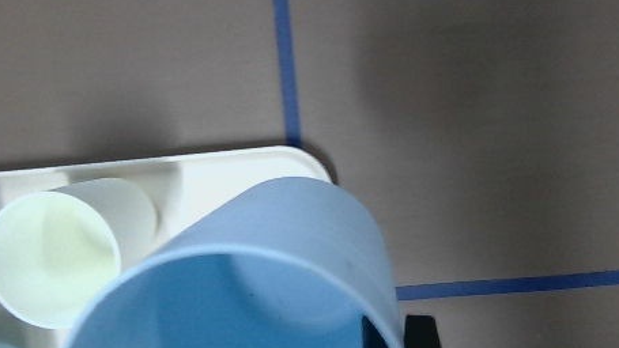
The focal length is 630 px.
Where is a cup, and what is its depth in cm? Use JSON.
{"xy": [241, 314], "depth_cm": 19.6}
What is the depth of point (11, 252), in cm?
34.6
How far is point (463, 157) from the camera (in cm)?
40.6
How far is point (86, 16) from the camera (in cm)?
40.4
